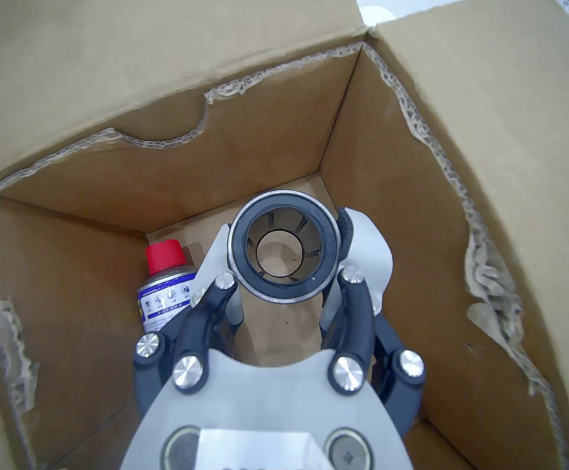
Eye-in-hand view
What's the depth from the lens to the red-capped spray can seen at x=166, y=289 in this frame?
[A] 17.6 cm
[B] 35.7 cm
[A] 17.6 cm
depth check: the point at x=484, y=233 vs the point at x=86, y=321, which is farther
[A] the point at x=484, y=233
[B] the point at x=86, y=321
[B] the point at x=86, y=321
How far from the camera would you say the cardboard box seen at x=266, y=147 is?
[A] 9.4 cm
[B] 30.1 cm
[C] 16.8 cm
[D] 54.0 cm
[C] 16.8 cm
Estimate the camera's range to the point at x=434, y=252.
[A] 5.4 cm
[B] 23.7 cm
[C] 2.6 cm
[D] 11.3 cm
[D] 11.3 cm
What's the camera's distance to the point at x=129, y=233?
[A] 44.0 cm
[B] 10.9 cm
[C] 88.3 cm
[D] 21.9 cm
[D] 21.9 cm
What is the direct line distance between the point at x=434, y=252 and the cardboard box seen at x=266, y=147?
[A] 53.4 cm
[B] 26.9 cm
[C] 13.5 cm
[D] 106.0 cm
[C] 13.5 cm
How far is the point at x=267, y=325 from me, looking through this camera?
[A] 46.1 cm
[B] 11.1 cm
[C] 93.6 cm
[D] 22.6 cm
[D] 22.6 cm
